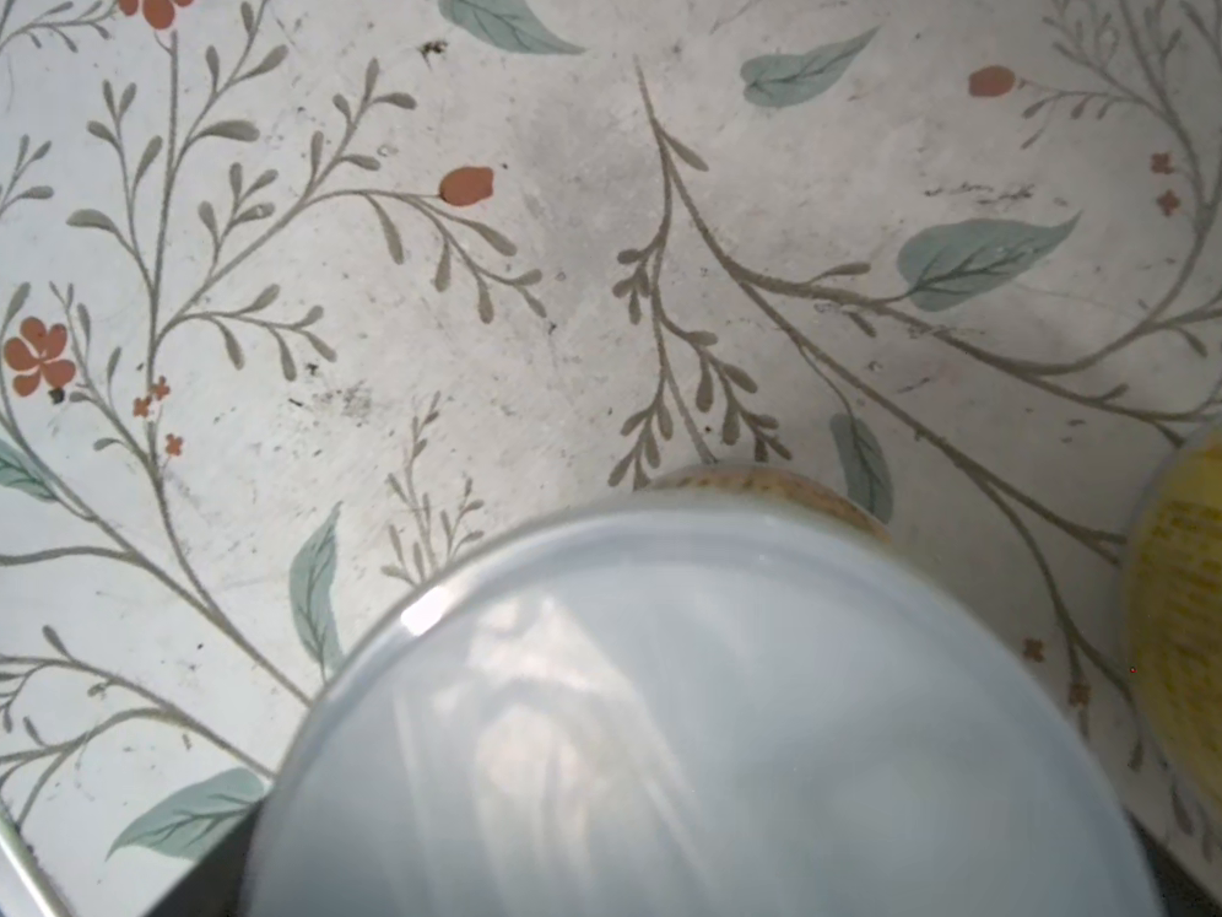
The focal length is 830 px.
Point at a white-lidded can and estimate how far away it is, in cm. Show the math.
Pixel: (677, 771)
Edges: (276, 791), (1110, 791)
Apparent span = 1110 - 276 = 834 px
True span ~ 6.7 cm
Distance from the camera = focal length * true span / apparent span = 830 * 6.7 / 834 = 6.7 cm
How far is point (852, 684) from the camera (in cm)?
6.5
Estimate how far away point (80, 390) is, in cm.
16.9
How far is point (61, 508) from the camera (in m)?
0.167
